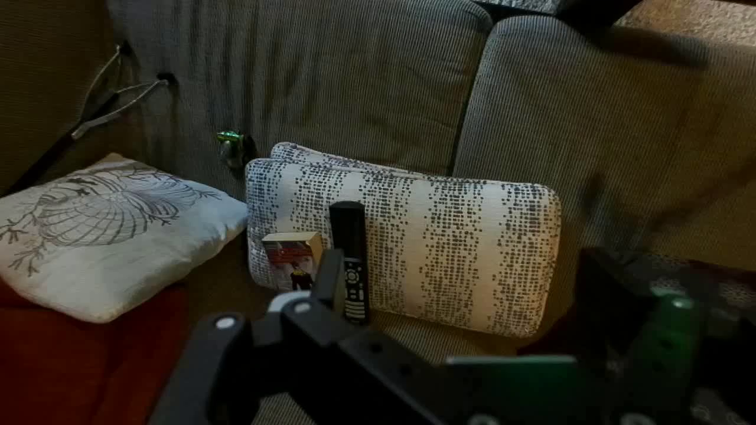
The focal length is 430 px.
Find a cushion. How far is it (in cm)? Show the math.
Position in the image: (463, 234)
Edges: (392, 312), (405, 173)
Size in the image = sqrt((405 - 392)^2 + (312 - 173)^2) = 140 px
Real size ≈ 24.9 cm
Depth = focal length * real size / size in the image = 430 * 24.9 / 140 = 76.5 cm
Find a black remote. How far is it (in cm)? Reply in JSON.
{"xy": [347, 210], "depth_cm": 70.3}
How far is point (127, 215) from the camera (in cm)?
81.1
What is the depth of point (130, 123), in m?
1.012
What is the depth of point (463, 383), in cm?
8.0
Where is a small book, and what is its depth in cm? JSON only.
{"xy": [292, 247], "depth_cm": 74.1}
